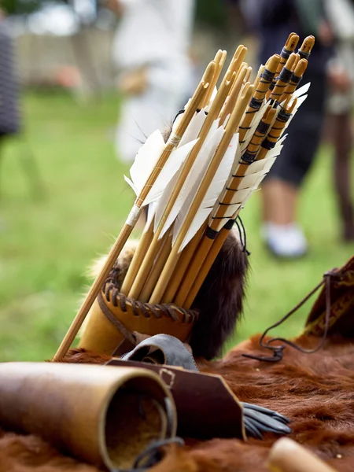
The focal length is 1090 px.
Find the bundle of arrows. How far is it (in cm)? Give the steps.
Location: (203, 175)
Edges: (61, 356), (293, 33)
Size in the image = sqrt((293 - 61)^2 + (356 - 33)^2) = 398 px
Real size ≈ 44.8 cm
Depth = focal length * real size / size in the image = 1090 * 44.8 / 398 = 122.7 cm
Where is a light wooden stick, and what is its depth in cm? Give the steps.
Location: (131, 218)
Edges: (56, 359), (214, 64)
Size in the image = sqrt((214 - 56)^2 + (359 - 64)^2) = 335 px
Real size ≈ 37.6 cm
Depth = focal length * real size / size in the image = 1090 * 37.6 / 335 = 122.3 cm
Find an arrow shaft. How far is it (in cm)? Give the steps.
Location: (200, 194)
Edges: (153, 301), (249, 86)
Size in the image = sqrt((249 - 153)^2 + (301 - 86)^2) = 235 px
Real size ≈ 26.5 cm
Depth = focal length * real size / size in the image = 1090 * 26.5 / 235 = 122.9 cm
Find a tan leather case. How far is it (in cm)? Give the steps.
Location: (132, 322)
Edges: (83, 330), (195, 318)
Size in the image = sqrt((195 - 83)^2 + (330 - 318)^2) = 113 px
Real size ≈ 13.3 cm
Depth = focal length * real size / size in the image = 1090 * 13.3 / 113 = 128.3 cm
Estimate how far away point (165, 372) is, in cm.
107.9
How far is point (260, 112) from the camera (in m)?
1.207
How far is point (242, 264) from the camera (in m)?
1.332
